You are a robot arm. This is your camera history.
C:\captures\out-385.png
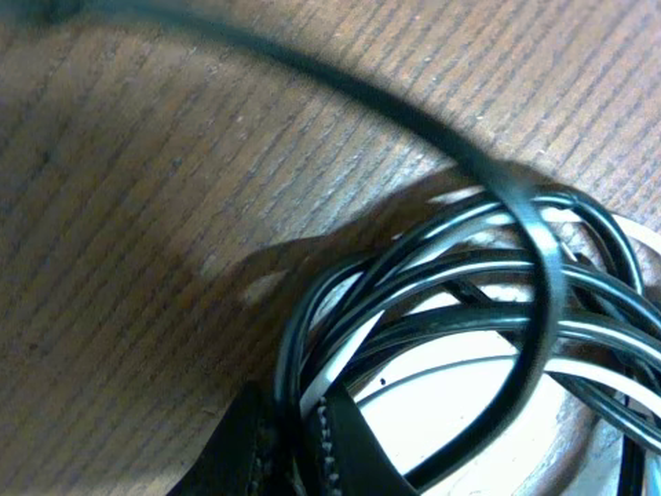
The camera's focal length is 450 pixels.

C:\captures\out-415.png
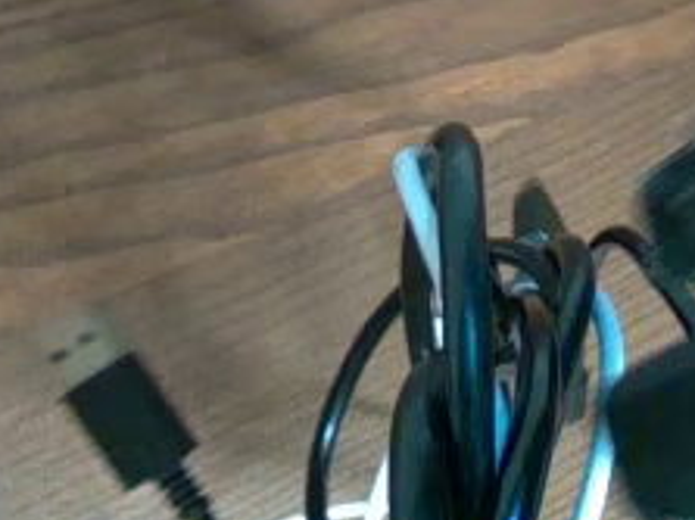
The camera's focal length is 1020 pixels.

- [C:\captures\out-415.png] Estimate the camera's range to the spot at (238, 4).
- approx. 32.2 cm
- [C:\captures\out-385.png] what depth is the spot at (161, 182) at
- approx. 8.3 cm
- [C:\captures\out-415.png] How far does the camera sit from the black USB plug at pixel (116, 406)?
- approx. 28.9 cm
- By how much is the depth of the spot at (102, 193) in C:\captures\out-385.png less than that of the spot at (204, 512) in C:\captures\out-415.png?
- 20.7 cm
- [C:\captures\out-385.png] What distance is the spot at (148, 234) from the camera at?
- approx. 8.5 cm
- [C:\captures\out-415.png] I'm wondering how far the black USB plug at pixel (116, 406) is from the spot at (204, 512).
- approx. 3.8 cm
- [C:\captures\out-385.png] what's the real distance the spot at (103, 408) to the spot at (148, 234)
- approx. 3.9 cm
